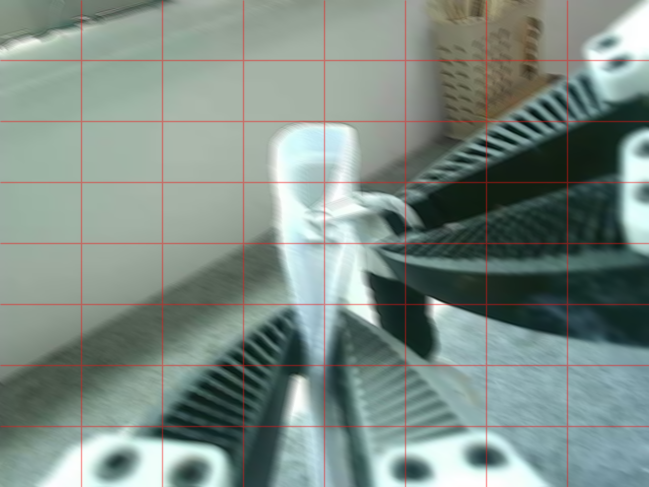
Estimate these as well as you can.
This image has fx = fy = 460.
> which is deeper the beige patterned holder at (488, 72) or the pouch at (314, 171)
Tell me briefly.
The beige patterned holder is further.
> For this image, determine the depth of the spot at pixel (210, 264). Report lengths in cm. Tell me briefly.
About 54.1 centimetres.
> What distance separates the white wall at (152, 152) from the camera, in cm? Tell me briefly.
About 46.6 centimetres.
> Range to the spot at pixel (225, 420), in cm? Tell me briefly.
I'd say 9.2 centimetres.
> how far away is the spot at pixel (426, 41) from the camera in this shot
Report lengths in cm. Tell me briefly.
I'd estimate 62.6 centimetres.
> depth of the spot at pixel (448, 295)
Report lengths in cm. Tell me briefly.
Somewhere near 10.7 centimetres.
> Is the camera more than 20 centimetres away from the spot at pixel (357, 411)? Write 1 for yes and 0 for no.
0
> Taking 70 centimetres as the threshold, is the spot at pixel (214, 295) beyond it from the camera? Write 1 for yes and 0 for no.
0
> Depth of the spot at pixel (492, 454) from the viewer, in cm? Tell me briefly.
It's roughly 7.6 centimetres from the lens.
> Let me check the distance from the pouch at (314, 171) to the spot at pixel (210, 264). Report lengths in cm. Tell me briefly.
I'd say 38.1 centimetres.
